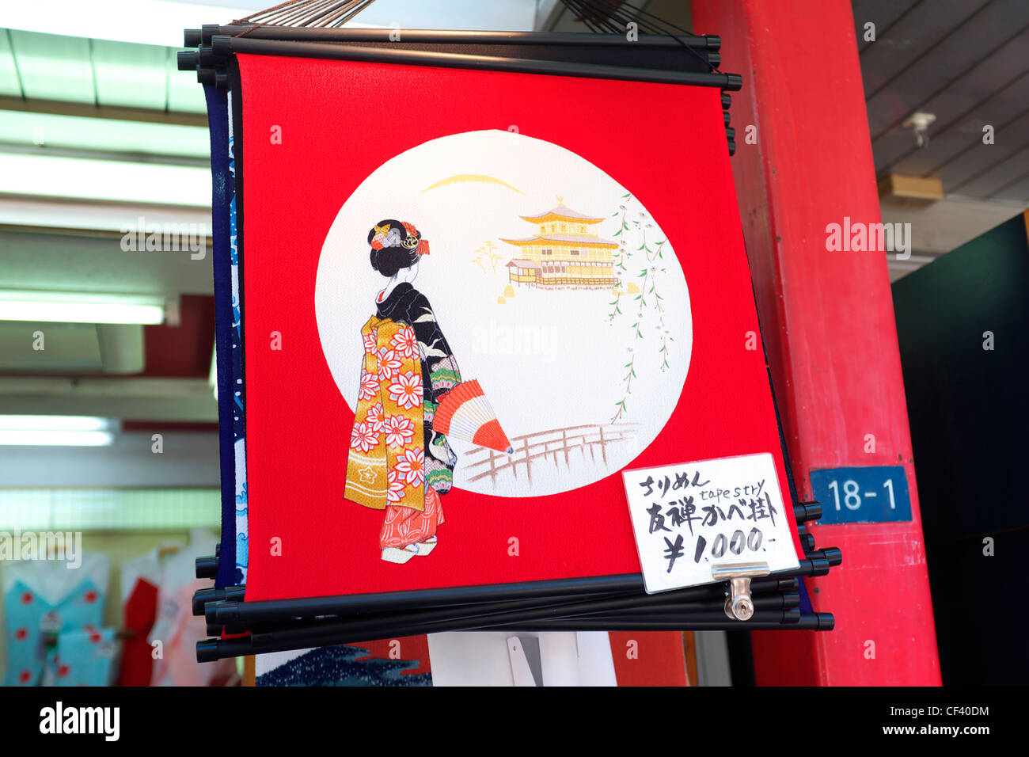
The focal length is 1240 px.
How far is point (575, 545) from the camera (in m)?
1.148
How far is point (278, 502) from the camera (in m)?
1.087
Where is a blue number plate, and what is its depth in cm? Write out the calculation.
Location: (863, 494)
Edge pixels: (814, 492), (909, 496)
Size in the image = sqrt((909 - 814)^2 + (496 - 492)^2) = 95 px
True size: about 11.5 cm
Distance = focal length * true size / size in the image = 1240 * 11.5 / 95 = 150.1 cm
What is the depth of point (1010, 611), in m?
1.685
